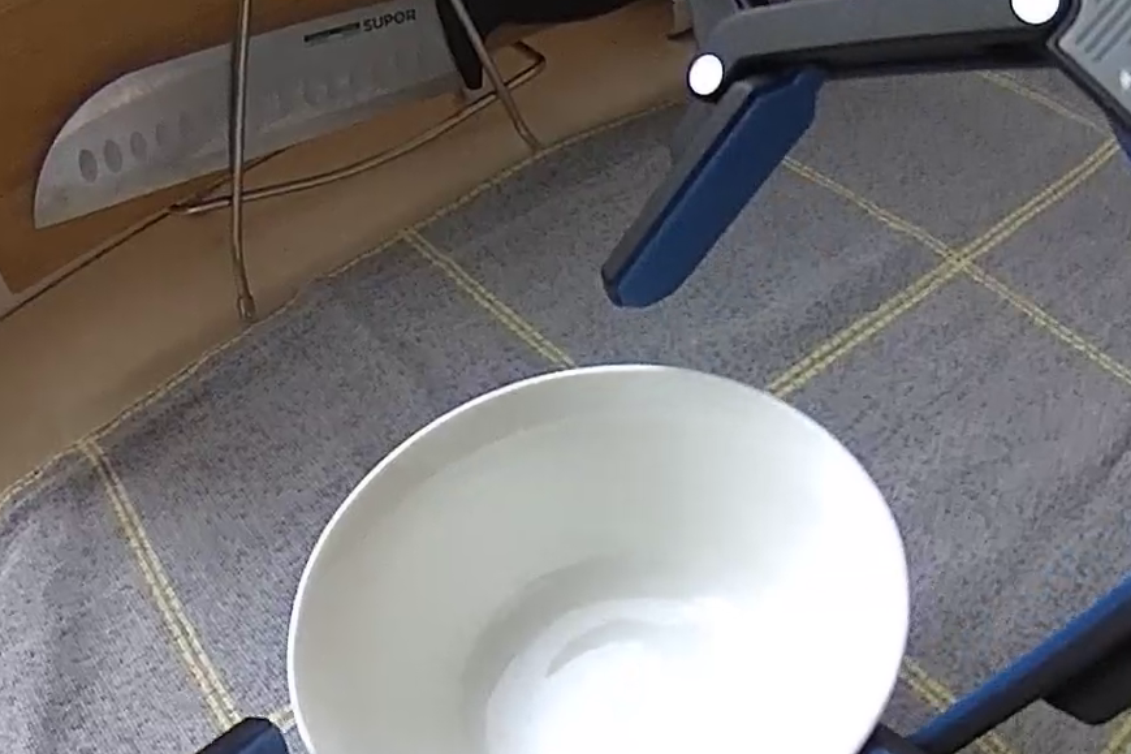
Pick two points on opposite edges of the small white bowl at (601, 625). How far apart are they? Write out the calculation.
Physical size ≈ 10.2 cm
Edges: (290, 630), (906, 630)
Apparent size = 906 - 290 = 616 px
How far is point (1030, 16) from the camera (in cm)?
11.4
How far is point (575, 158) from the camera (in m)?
0.410
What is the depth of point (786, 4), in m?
0.143
